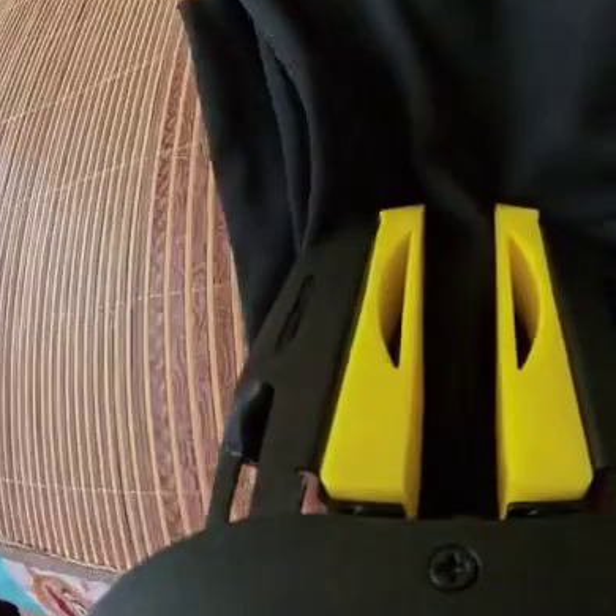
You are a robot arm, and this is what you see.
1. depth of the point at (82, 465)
25.1 cm.
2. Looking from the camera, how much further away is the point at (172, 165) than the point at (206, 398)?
4.7 cm.
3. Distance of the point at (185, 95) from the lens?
29.7 cm.
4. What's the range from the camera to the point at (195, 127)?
28.5 cm.
